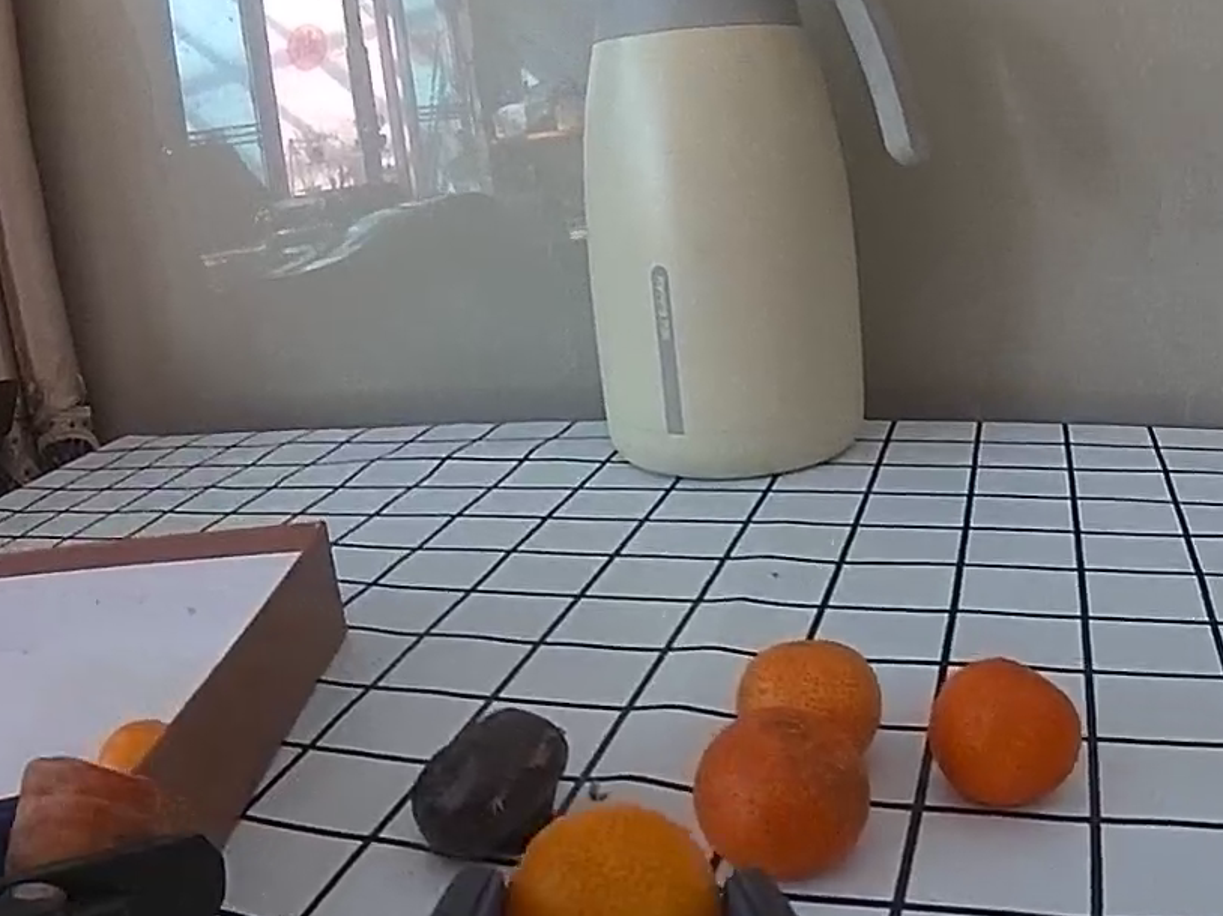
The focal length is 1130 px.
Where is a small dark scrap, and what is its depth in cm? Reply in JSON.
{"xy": [487, 790], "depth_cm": 27.4}
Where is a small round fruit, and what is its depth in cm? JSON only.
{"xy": [779, 790], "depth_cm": 24.8}
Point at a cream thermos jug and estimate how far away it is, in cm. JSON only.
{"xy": [712, 153], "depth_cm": 47.2}
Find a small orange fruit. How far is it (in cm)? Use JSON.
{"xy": [612, 898], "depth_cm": 13.0}
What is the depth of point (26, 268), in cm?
75.3
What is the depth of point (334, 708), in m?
0.37
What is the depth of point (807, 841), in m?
0.25
